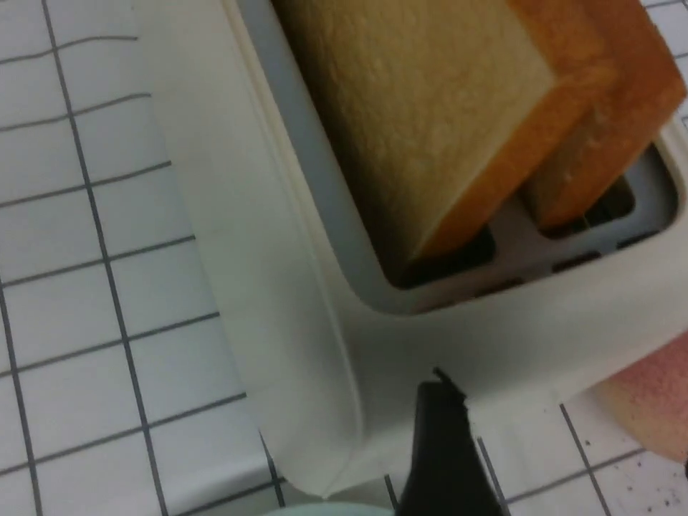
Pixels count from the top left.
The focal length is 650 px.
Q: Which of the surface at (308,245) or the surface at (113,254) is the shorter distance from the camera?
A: The surface at (308,245)
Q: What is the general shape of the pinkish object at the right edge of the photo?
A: Rounded
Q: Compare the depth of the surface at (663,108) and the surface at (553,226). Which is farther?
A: The surface at (553,226)
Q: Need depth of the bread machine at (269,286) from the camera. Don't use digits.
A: Six inches
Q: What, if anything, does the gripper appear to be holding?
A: Nothing visible
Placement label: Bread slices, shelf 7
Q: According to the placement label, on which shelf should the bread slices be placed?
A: The bread slices should be placed on shelf 7.
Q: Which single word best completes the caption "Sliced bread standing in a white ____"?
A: Toaster
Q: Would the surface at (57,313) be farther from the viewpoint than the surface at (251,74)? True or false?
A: True
